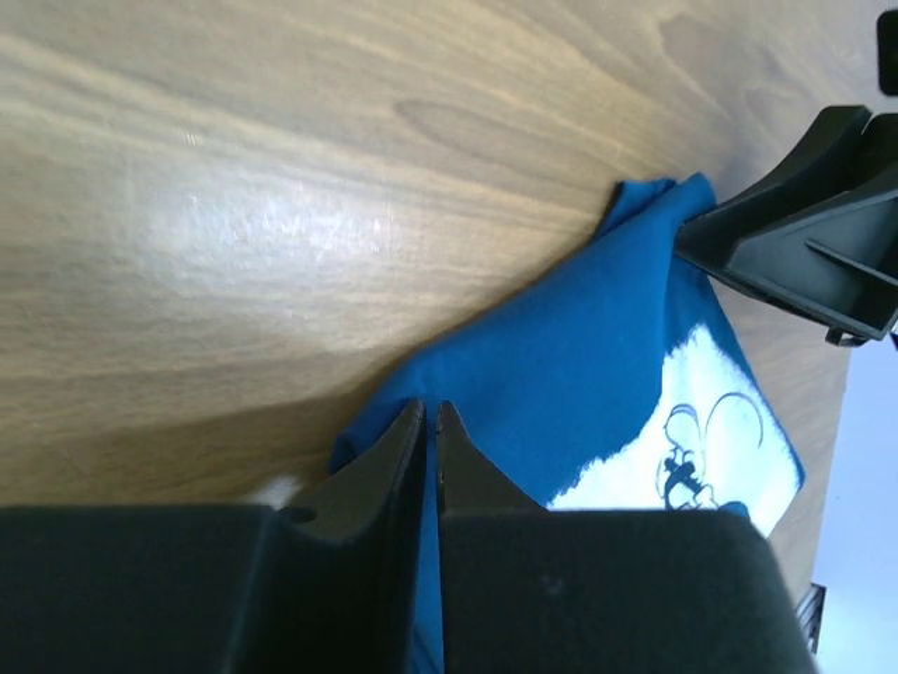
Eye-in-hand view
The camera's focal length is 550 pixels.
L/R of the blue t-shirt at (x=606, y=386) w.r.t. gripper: Right
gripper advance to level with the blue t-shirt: 3.6 centimeters
